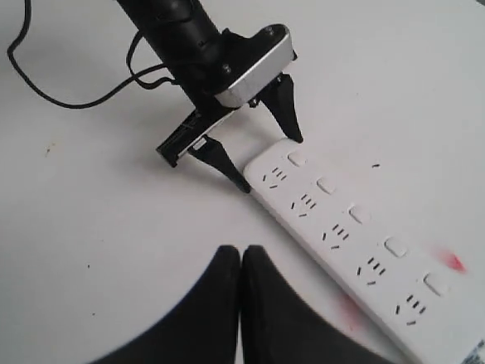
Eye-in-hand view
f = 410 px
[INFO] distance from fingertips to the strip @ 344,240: 27.2cm
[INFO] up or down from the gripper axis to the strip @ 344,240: down
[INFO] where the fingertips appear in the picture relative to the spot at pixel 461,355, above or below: above
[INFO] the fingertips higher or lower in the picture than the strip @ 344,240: lower
